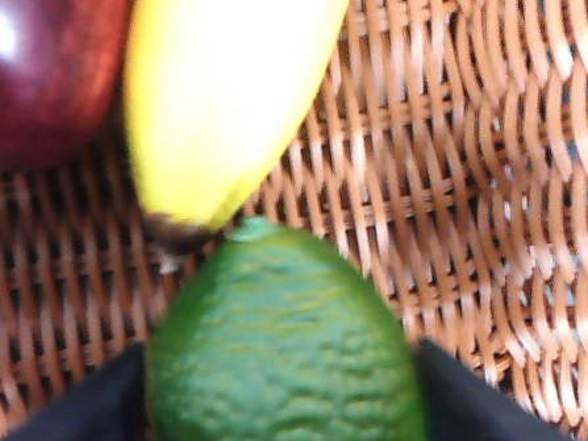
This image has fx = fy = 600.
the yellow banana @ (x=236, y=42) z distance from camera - 0.103 m
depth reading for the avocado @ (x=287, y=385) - 0.089 m
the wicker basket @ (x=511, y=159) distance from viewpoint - 0.141 m
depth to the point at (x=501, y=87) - 0.140 m
